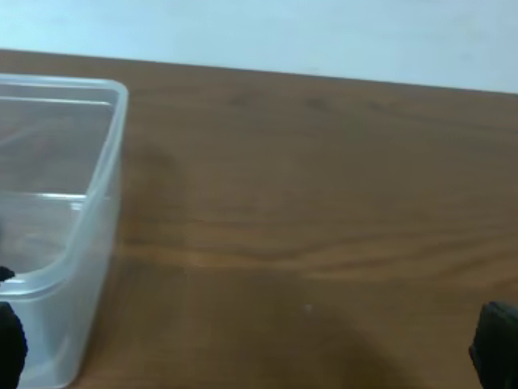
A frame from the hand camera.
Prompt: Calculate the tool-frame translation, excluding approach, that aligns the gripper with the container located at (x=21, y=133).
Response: left 16.5 centimetres and down 4.8 centimetres

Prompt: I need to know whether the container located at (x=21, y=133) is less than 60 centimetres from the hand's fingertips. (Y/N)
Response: Y

